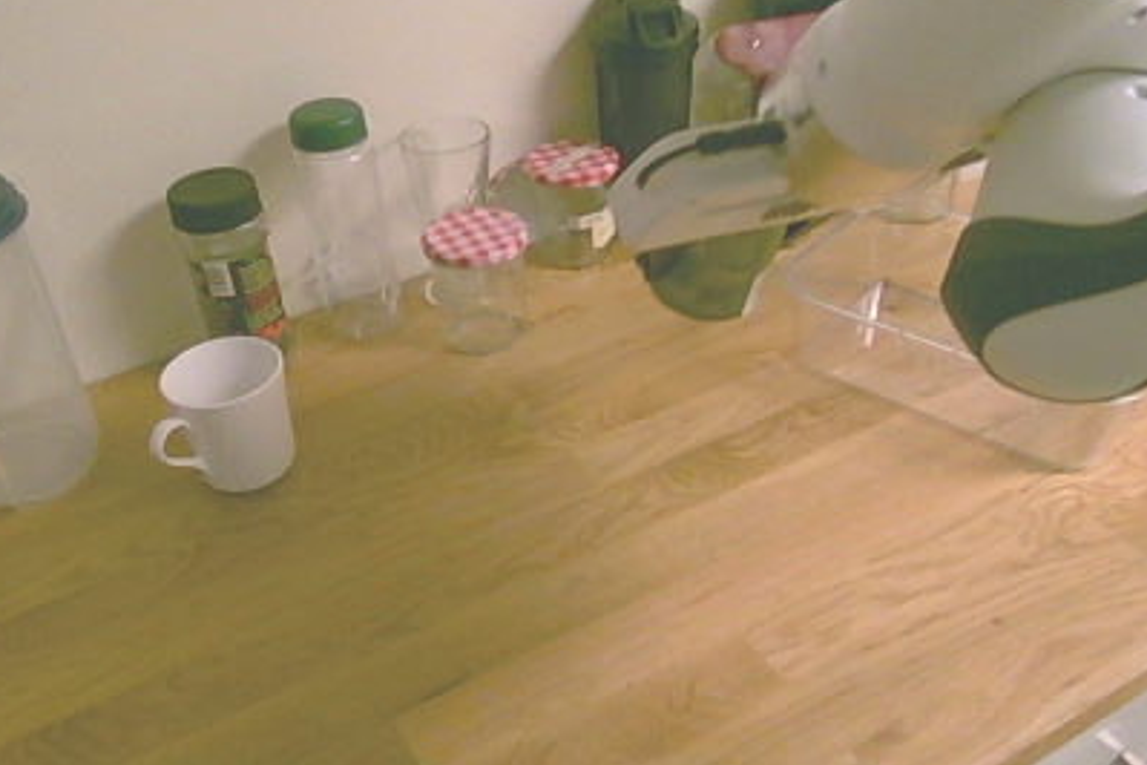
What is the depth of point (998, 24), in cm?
42.2
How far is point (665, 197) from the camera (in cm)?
55.8
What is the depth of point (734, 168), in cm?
55.2
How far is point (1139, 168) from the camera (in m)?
0.431
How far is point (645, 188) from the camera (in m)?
0.570
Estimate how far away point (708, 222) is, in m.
0.601
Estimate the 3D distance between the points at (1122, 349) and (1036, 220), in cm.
5.9
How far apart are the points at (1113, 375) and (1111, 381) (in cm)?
0.5
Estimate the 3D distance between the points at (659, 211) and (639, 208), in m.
0.017
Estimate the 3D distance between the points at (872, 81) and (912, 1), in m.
0.044
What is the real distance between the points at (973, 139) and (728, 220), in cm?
13.6
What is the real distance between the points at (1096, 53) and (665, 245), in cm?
27.0
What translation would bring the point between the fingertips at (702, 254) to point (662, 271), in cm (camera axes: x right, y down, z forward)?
-2.9, 1.5, -3.4
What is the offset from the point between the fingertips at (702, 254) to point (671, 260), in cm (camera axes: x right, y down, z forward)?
-2.6, 1.0, -5.5
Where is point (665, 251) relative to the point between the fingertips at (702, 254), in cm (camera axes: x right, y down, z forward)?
-3.1, 0.7, -6.6
